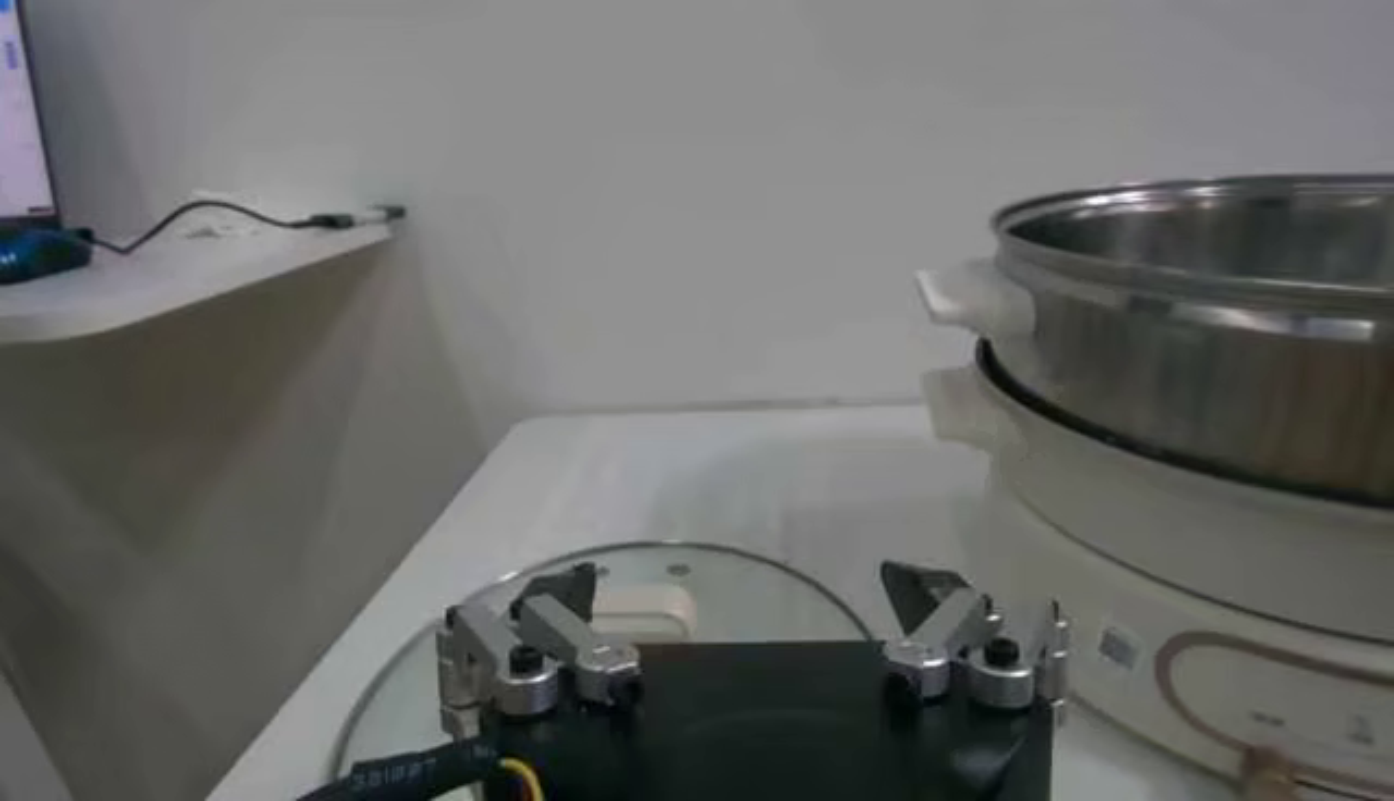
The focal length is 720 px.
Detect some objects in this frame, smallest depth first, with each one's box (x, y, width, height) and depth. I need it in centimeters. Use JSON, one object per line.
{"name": "stainless steel steamer pot", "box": [919, 174, 475, 333], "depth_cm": 23.6}
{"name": "white electric cooker", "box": [926, 355, 468, 444], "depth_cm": 27.7}
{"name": "white shelf", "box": [0, 224, 392, 120], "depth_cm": 45.7}

